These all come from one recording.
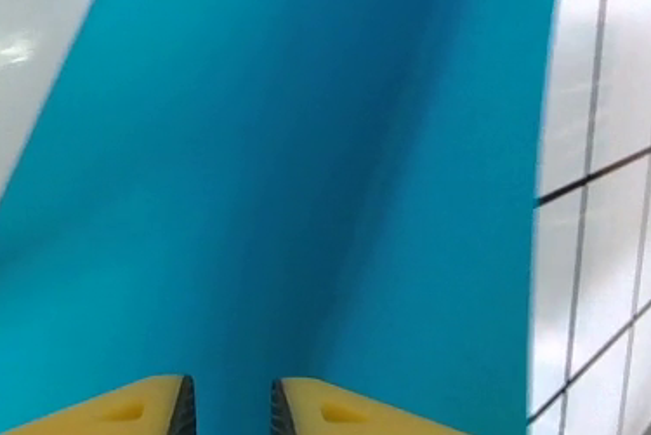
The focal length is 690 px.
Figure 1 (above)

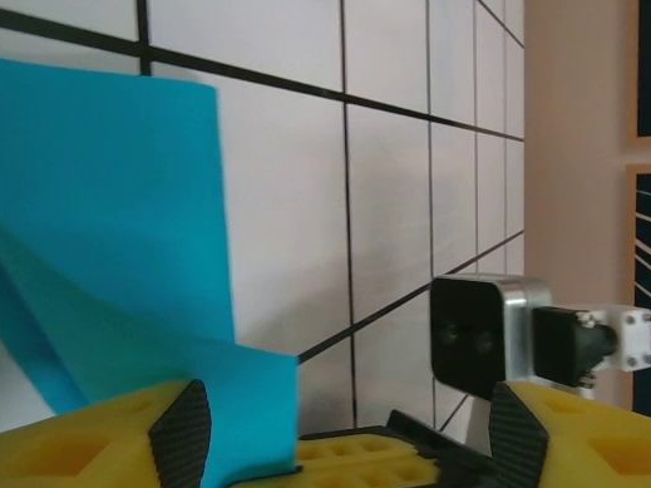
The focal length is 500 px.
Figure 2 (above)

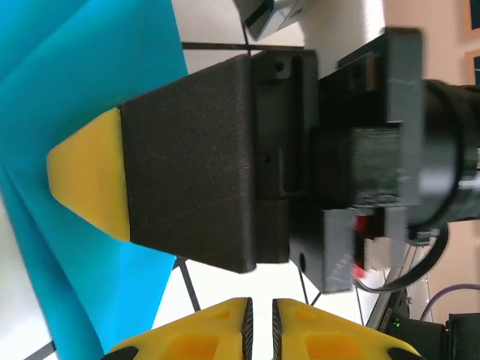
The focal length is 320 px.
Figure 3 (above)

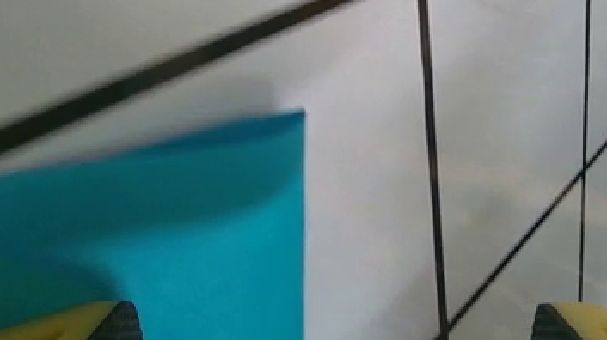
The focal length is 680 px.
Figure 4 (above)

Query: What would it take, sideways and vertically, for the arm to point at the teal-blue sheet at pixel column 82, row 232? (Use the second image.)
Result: left by 6.0 cm, then up by 2.1 cm
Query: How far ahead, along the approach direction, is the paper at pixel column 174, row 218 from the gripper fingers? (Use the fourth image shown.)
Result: 1.2 cm
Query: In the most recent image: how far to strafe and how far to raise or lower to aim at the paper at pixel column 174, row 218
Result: left by 2.4 cm, then up by 1.0 cm
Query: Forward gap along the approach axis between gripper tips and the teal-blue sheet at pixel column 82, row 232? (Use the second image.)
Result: 2.9 cm
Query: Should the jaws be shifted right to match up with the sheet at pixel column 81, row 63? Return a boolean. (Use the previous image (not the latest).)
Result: false
